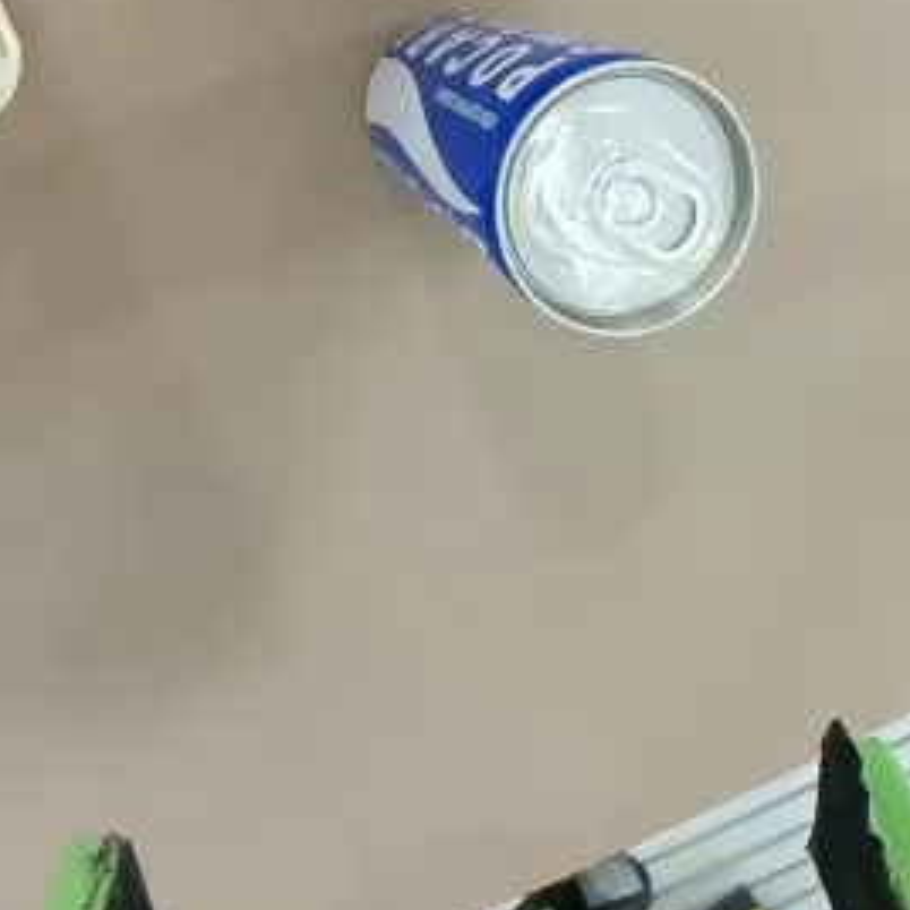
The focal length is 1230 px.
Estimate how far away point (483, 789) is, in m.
0.443
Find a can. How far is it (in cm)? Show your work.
Position in the image: (595, 168)
Opposite edges: (481, 246), (651, 61)
Size in pixels = √((651 − 481)² + (246 − 61)²) = 251 px
True size ≈ 4.6 cm
Distance = focal length × true size ÷ size in pixels = 1230 × 4.6 ÷ 251 = 22.5 cm
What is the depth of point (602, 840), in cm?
46.9
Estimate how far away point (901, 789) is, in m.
0.127
